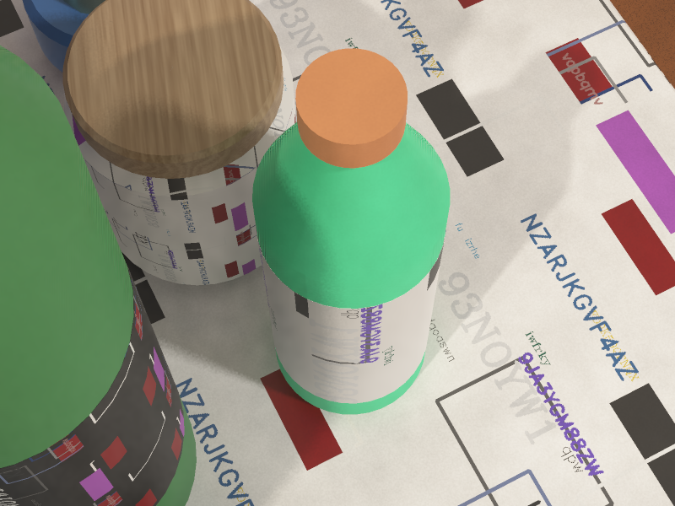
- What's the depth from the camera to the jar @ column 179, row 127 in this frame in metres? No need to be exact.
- 0.42 meters
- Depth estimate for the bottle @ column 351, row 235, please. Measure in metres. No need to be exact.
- 0.36 meters
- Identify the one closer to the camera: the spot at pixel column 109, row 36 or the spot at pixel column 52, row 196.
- the spot at pixel column 52, row 196
